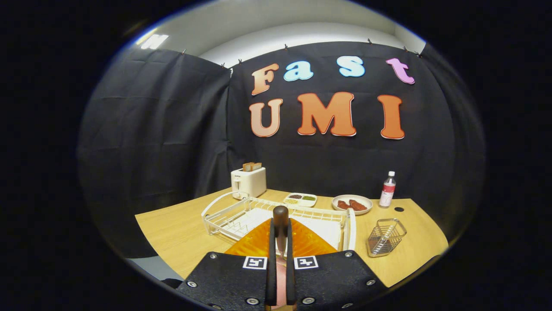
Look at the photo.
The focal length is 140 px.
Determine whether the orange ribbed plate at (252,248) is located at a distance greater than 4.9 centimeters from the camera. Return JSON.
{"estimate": true}
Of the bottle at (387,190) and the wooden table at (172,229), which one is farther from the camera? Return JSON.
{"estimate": "bottle"}
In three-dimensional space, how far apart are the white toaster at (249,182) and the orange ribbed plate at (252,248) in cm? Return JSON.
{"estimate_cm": 53}
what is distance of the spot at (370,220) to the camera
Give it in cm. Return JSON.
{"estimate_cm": 39}
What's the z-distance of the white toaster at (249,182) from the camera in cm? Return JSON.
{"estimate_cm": 60}
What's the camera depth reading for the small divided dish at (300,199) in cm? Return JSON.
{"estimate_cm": 63}
